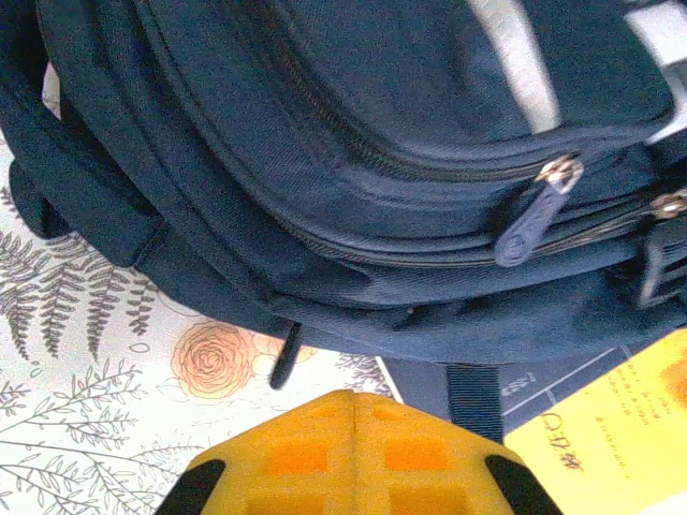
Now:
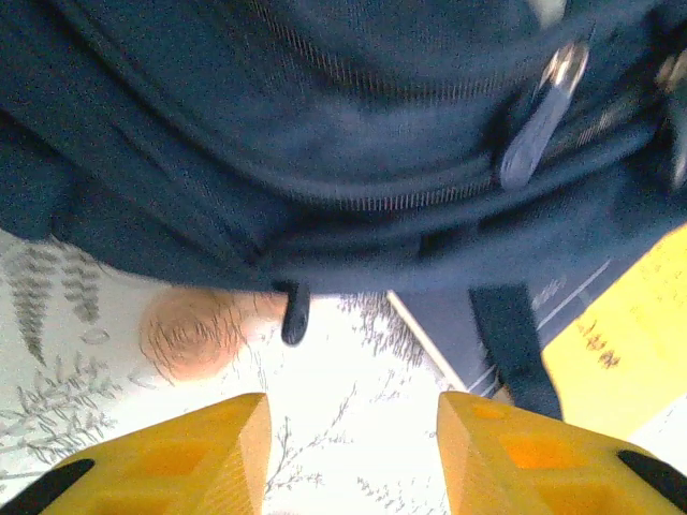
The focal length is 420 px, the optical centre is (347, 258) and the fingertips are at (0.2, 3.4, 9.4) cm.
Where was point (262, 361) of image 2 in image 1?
[265, 398]
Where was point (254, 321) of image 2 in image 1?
[266, 362]
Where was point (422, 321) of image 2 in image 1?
[401, 387]
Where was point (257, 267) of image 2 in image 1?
[268, 306]
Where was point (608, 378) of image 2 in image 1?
[568, 478]
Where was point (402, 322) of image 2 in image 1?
[387, 388]
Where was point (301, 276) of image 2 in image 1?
[302, 320]
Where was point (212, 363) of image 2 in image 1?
[223, 388]
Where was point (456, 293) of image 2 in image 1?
[435, 367]
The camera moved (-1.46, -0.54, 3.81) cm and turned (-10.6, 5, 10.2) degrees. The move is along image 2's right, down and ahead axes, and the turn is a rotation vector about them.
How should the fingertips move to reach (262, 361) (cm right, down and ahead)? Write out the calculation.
In image 1: (265, 398)
Lens distortion: small
With the camera's turn undone = (265, 398) rotated by (10.6, -5, -10.2) degrees = (250, 333)
Disparity in y = 333 − 361 = -28 px
Pixels from centre = 333 − 258 = 75 px
Depth = (focal length × move down − pixels from centre × move ahead) / disparity = (420 × (-0.54) − 75 × 3.81) / (-28) = (-226.8 − 285.75) / (-28) = -512.55 / (-28) = 18.3 cm
Right of the camera = (x − centre x) × depth / focal length = (262 − 347) × 18.3 / 420 = -3.7 cm
Down from the camera = (y − centre y) × depth / focal length = (361 − 258) × 18.3 / 420 = 4.5 cm
From the fingertips = (right, down, depth) − fingertips = (-3.7, 4.5, 18.3) − (0.2, 3.4, 9.4) = (-3.9, 1.1, 8.9) cm
Would closing now pinch that exact spot? no
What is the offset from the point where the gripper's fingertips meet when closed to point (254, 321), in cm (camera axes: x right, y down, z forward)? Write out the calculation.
In image 1: (266, 362)
Lens distortion: small
With the camera's turn undone = (266, 362) rotated by (10.6, -5, -10.2) degrees = (243, 299)
Disparity in y = 299 − 321 = -22 px
Pixels from centre = 299 − 258 = 41 px
Depth = (focal length × move down − pixels from centre × move ahead) / disparity = (420 × (-0.54) − 41 × 3.81) / (-22) = (-226.8 − 156.21) / (-22) = -383.01 / (-22) = 17.4 cm
Right of the camera = (x − centre x) × depth / focal length = (254 − 347) × 17.4 / 420 = -3.9 cm
Down from the camera = (y − centre y) × depth / focal length = (321 − 258) × 17.4 / 420 = 2.6 cm
From the fingertips = (right, down, depth) − fingertips = (-3.9, 2.6, 17.4) − (0.2, 3.4, 9.4) = (-4.1, -0.8, 8.0) cm
Would closing now pinch that exact spot? no
